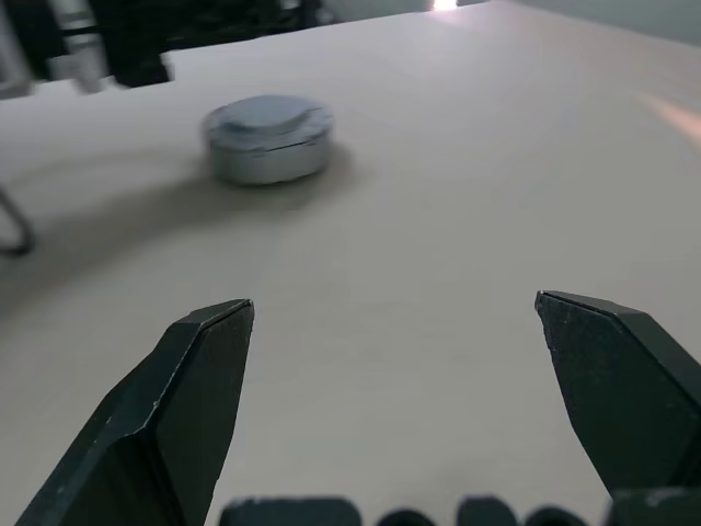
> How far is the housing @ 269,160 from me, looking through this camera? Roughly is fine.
13 inches.
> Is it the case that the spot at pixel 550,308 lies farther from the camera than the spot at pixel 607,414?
Yep.
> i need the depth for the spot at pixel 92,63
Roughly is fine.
9 inches.
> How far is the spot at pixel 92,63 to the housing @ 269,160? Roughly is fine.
5 inches.
